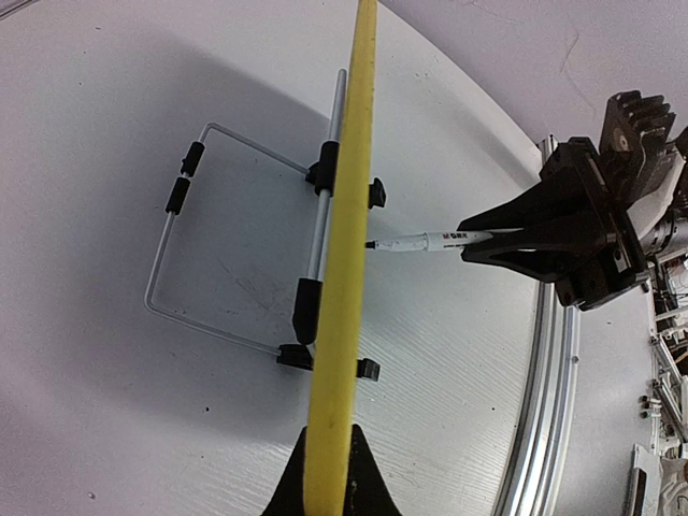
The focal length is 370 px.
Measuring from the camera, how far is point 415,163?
0.406 m

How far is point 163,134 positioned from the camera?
0.262 metres

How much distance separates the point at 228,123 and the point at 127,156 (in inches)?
3.70

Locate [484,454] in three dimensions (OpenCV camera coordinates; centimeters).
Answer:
(14.7, 19.9, 30.2)

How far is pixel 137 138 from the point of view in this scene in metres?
0.249

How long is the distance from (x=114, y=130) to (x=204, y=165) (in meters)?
0.081

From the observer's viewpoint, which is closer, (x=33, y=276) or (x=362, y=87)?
(x=362, y=87)

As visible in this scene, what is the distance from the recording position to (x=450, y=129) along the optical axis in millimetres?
481

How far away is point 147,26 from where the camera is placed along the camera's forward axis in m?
0.292

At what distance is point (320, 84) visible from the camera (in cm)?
37.6

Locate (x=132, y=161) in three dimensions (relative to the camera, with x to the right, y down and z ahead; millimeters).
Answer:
(-152, -67, 241)

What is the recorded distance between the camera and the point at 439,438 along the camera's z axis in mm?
285

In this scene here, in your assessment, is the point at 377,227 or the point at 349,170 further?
the point at 377,227

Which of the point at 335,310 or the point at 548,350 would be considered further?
the point at 548,350

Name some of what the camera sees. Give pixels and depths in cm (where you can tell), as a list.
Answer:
- wire stand (172,247)
- marker (419,242): 19.7 cm

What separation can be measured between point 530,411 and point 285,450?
11.26 inches

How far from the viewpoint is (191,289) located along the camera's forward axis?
23.2 centimetres
